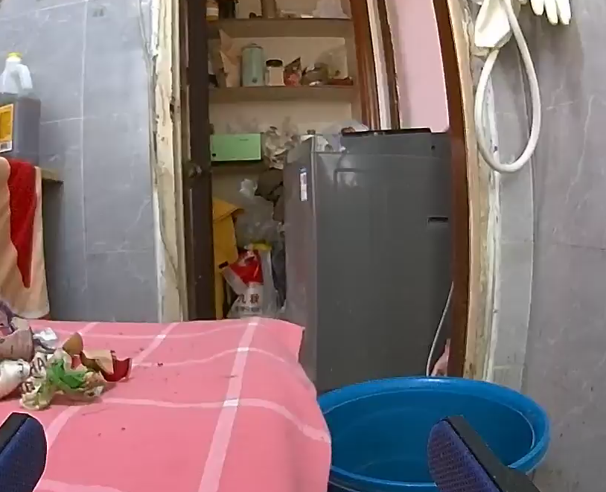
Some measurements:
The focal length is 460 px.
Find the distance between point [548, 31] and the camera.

approximately 831mm

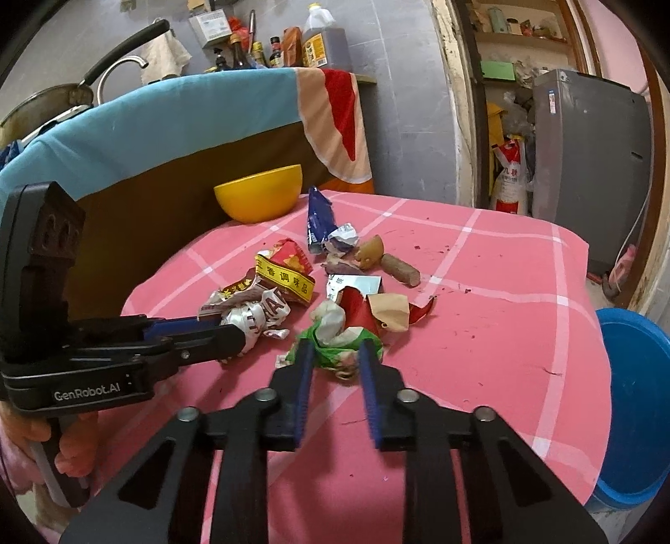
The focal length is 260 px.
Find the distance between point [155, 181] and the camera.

approximately 264mm

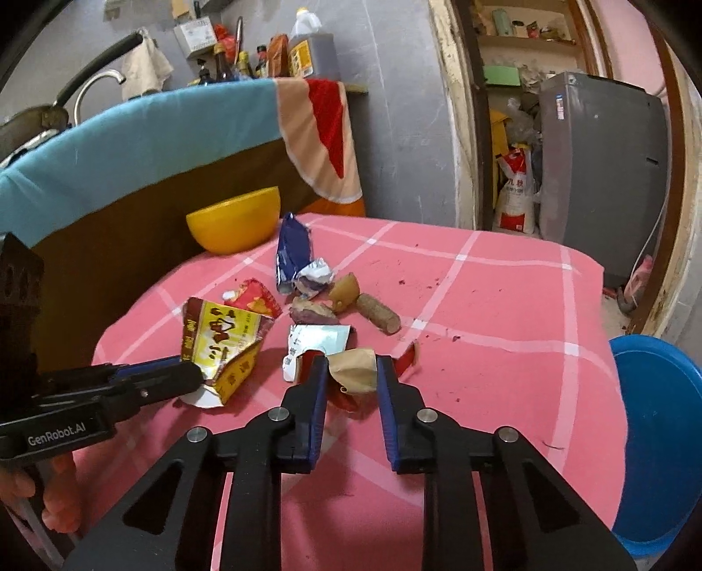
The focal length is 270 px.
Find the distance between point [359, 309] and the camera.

approximately 204mm

